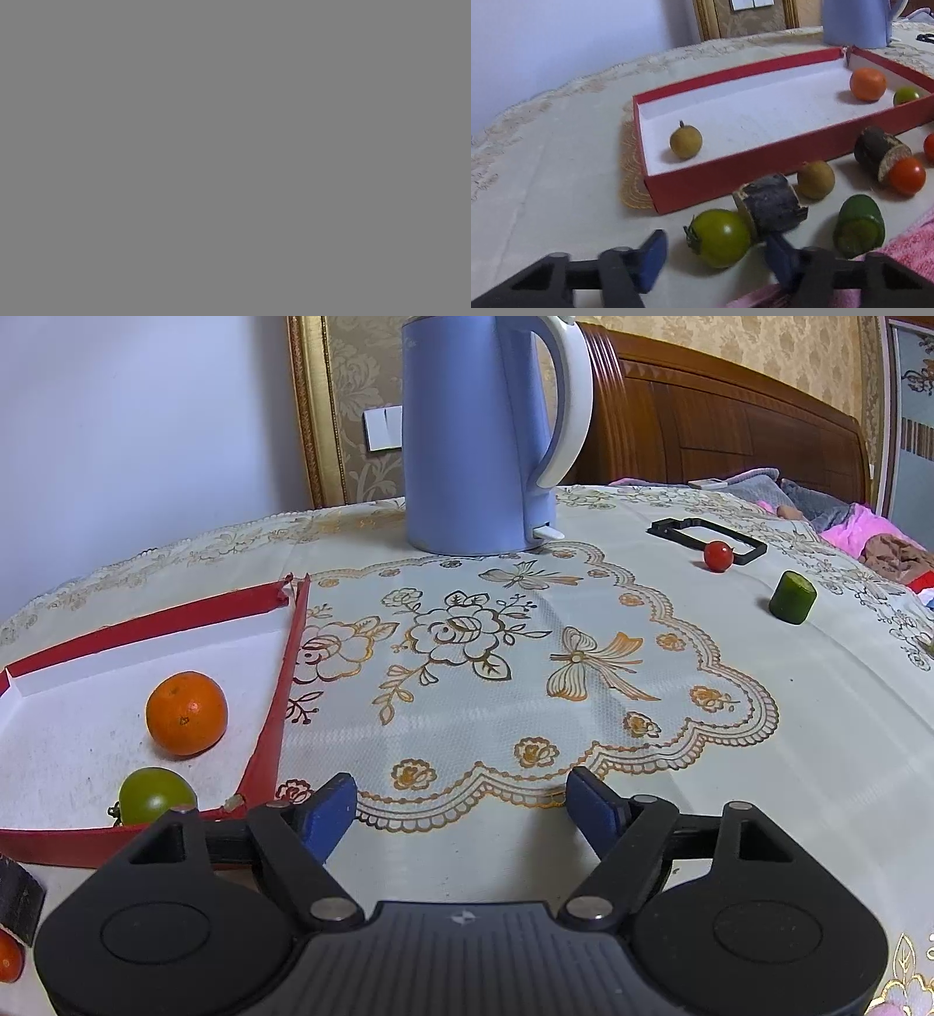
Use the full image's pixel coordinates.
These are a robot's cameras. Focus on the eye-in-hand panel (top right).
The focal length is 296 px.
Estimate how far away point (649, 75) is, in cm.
53.6
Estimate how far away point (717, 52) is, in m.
0.60
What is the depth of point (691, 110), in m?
0.35
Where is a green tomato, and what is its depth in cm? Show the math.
Location: (720, 237)
Edges: (698, 214), (742, 257)
Apparent size = √((742 - 698)² + (257 - 214)²) = 62 px
True size ≈ 3.4 cm
Depth = focal length × true size / apparent size = 296 × 3.4 / 62 = 16.2 cm
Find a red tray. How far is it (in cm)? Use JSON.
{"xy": [725, 173], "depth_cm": 20.3}
